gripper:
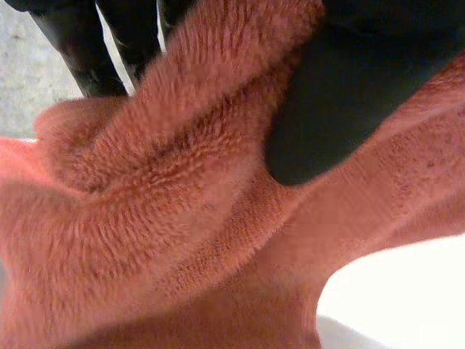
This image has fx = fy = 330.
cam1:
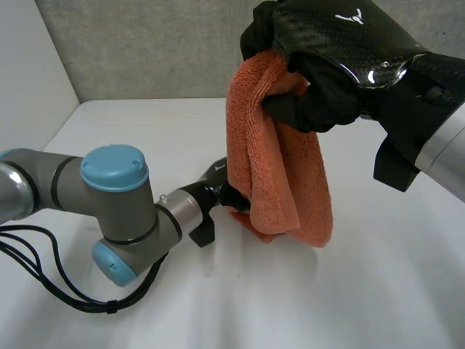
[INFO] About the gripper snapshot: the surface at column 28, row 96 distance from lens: 56.0 centimeters.
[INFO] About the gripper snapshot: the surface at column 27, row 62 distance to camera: 54.6 centimeters.
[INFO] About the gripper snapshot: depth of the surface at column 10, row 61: 52.8 centimeters.
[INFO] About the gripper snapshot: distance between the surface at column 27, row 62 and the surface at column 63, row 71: 5.9 centimeters.
